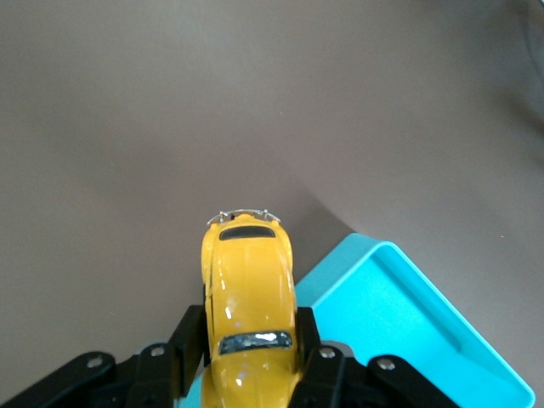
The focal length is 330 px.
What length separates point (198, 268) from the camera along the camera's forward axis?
1.320 feet

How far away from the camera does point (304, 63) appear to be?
38.0 centimetres

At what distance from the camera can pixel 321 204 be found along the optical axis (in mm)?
402

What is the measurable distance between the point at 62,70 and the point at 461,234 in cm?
51.5

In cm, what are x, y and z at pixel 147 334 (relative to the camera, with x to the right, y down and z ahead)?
(-15.8, 16.1, 40.8)

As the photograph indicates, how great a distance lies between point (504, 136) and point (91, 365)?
0.477 meters

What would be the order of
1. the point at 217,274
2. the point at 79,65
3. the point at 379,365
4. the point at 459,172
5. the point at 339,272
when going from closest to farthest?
1. the point at 379,365
2. the point at 217,274
3. the point at 339,272
4. the point at 79,65
5. the point at 459,172

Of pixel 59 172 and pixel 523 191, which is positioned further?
pixel 523 191

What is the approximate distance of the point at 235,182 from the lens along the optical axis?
39.2 centimetres

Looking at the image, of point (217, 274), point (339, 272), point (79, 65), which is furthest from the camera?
point (79, 65)

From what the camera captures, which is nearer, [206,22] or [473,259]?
[206,22]

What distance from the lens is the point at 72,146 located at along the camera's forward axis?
377mm

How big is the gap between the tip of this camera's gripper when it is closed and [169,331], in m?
0.291

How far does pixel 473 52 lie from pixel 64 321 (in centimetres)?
59.4

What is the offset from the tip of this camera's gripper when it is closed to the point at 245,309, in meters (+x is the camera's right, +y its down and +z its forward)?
(-0.001, -0.016, -0.026)

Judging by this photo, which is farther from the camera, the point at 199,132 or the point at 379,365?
the point at 199,132

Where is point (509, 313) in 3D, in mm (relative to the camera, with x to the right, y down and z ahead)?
(314, 144, 434)

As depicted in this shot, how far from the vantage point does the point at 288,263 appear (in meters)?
0.150

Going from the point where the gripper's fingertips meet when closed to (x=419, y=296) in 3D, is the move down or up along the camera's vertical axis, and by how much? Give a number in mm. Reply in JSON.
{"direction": "down", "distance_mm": 51}

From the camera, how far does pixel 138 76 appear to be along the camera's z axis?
0.372m

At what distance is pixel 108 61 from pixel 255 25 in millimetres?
171

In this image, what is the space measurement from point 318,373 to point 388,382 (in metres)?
0.021

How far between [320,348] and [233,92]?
0.326 m

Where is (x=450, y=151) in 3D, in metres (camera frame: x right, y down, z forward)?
(0.217, -0.066, 0.403)

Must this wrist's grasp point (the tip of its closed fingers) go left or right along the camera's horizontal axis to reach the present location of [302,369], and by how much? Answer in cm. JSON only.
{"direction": "right", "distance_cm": 2.2}

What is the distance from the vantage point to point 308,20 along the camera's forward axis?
375 millimetres

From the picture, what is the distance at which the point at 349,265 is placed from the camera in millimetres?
324
